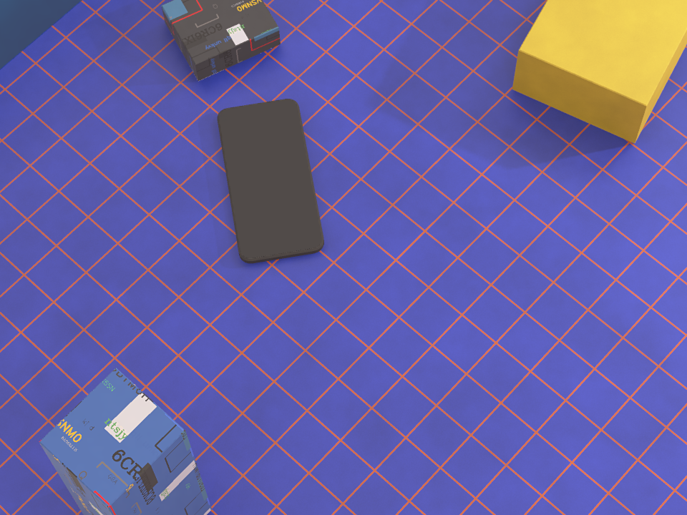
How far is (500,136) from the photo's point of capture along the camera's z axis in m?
1.374

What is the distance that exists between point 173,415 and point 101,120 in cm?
28.8

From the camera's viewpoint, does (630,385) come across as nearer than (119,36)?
Yes

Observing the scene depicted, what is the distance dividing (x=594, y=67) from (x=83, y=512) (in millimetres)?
562

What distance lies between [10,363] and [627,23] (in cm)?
59.9

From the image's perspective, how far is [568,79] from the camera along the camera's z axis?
1334 millimetres

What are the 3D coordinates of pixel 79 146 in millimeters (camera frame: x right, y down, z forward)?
(-233, -98, 1376)

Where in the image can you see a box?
[220, 32]

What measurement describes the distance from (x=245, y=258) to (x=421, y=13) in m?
0.295

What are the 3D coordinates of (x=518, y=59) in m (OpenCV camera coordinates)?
(0.151, -0.171, 1.347)

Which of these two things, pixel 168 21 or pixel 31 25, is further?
pixel 31 25

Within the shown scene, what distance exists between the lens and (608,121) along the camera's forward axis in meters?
1.358

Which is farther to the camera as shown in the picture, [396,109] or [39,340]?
[396,109]

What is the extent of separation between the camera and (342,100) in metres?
1.392

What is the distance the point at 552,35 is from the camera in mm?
1340

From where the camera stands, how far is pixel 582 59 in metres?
1.329

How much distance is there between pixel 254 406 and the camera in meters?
1.271

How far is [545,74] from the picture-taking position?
4.415 feet
